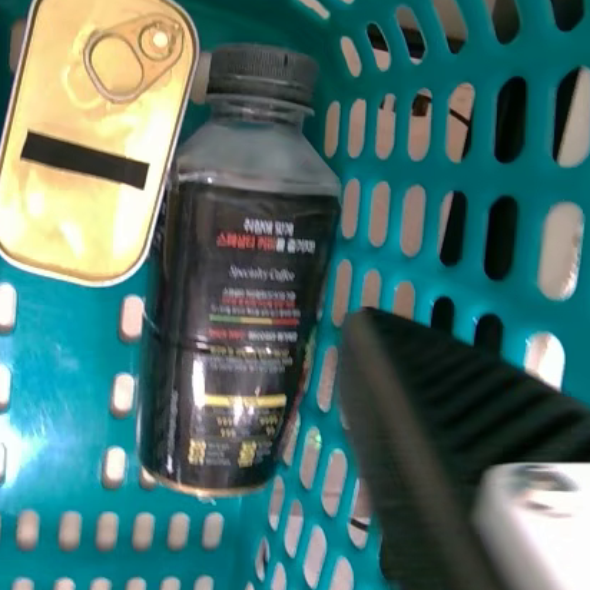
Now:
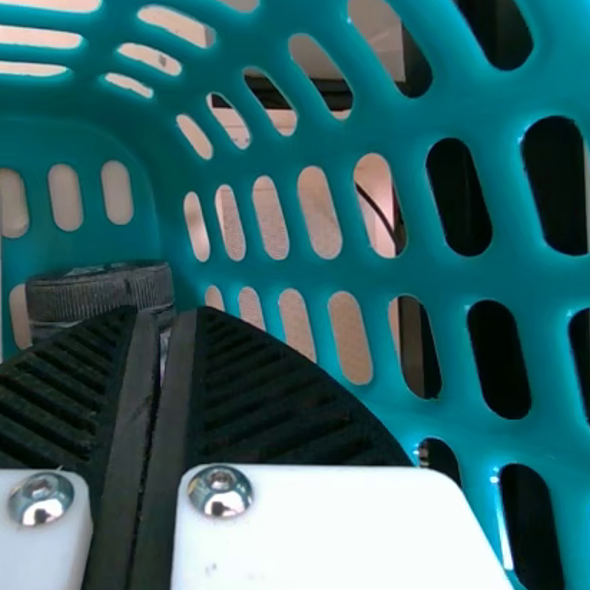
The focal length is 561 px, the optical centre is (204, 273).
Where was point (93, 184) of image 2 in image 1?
hidden
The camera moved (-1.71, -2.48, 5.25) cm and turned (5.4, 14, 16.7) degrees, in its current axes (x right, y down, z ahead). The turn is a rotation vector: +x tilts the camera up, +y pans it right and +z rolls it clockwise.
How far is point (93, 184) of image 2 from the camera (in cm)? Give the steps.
In image 1: hidden, so can't triangulate
Depth by eye ≈ 18.0 cm
